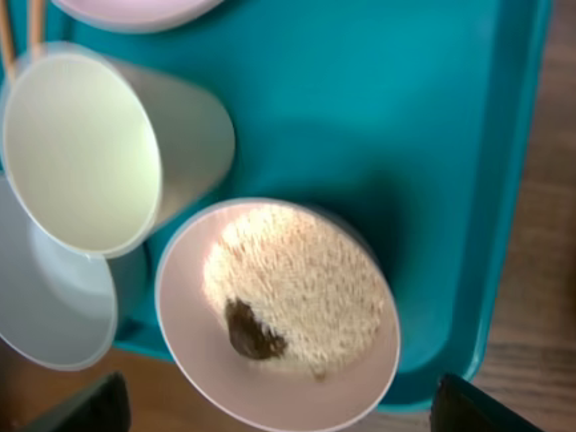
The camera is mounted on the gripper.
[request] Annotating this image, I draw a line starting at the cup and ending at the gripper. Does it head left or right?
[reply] right
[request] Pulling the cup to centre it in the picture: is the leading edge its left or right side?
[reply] right
